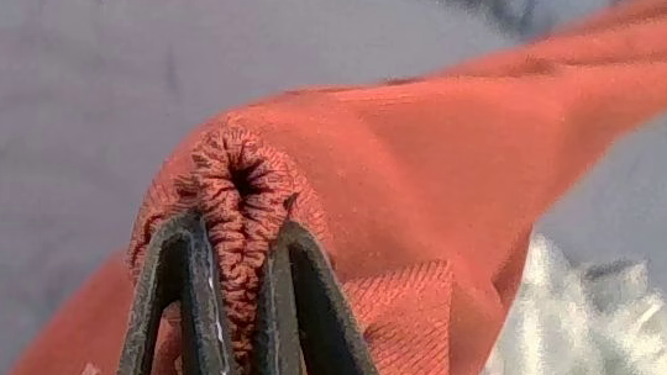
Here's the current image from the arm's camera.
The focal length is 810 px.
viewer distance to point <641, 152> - 46 inches
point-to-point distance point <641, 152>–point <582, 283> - 14 inches
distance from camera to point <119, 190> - 26 inches
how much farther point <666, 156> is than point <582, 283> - 12 inches
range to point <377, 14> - 40 inches
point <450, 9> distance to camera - 44 inches
